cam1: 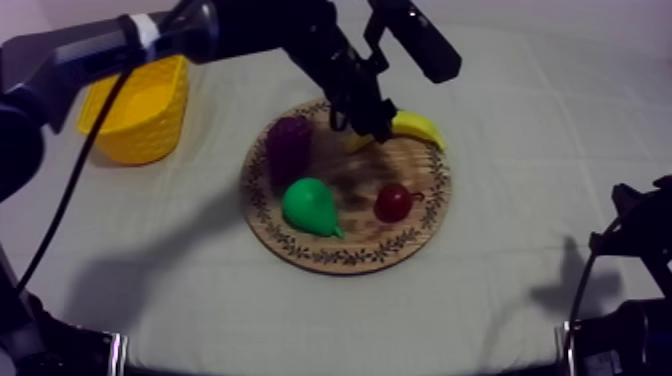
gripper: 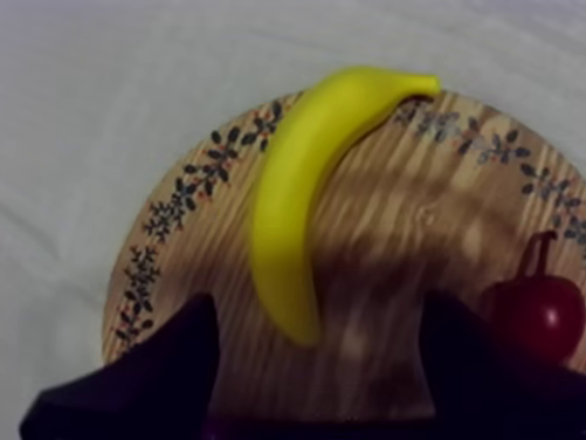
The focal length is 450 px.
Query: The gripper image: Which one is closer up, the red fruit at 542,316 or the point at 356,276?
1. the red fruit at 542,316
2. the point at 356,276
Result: 1. the red fruit at 542,316
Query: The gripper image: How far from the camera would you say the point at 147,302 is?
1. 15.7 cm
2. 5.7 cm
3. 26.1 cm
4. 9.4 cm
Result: 3. 26.1 cm
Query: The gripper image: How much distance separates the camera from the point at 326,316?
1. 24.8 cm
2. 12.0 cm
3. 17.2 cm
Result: 1. 24.8 cm
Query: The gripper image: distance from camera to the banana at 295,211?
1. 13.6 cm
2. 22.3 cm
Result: 2. 22.3 cm
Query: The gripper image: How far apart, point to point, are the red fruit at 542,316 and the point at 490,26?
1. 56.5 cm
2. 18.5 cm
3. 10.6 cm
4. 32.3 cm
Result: 2. 18.5 cm
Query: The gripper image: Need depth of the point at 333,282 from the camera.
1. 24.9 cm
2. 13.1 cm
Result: 1. 24.9 cm
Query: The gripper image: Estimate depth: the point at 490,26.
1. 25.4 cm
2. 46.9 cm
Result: 1. 25.4 cm
